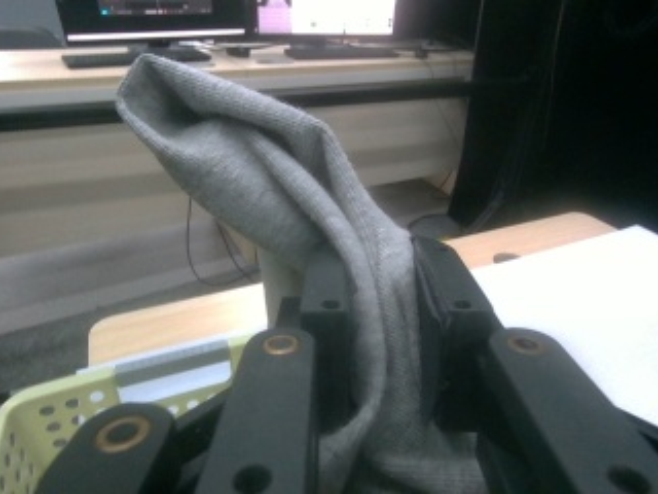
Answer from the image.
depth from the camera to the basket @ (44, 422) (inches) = 11.5
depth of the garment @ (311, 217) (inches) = 3.8
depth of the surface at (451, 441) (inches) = 3.5
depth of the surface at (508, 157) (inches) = 63.0
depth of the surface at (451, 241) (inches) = 26.8
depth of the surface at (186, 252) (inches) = 66.2
